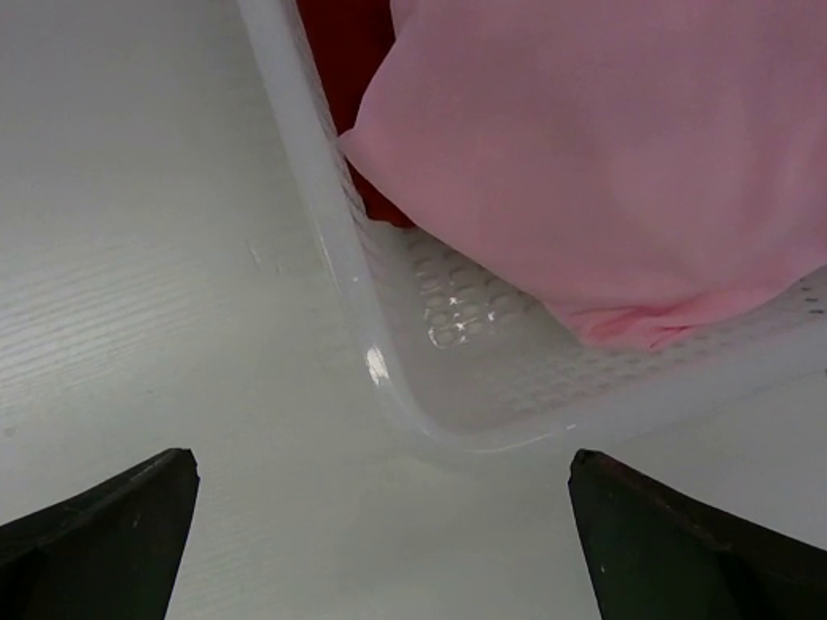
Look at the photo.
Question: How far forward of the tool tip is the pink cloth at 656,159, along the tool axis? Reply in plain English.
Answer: Around 12 cm to go.

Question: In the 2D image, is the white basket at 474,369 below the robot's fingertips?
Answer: No.

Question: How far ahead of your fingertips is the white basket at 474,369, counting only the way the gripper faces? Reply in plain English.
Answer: It's 11 cm.

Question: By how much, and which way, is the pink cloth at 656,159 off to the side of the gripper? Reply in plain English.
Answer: I'd say 10 cm to the right.

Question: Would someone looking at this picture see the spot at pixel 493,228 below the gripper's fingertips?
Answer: No.

